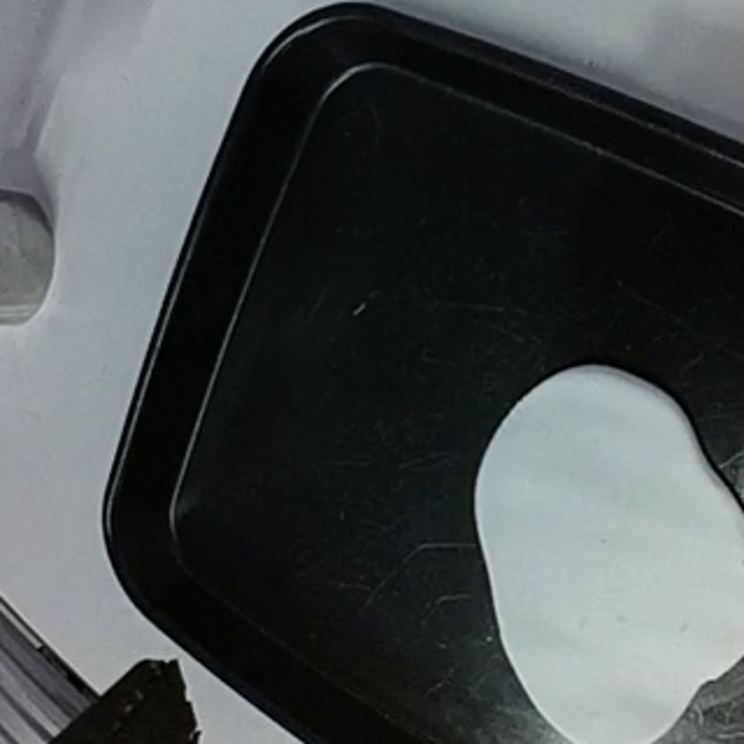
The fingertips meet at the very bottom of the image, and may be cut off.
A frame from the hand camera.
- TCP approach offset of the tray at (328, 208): 20 cm.
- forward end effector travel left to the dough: 11 cm.
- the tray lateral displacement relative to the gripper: Left by 5 cm.
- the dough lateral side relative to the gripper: Right.
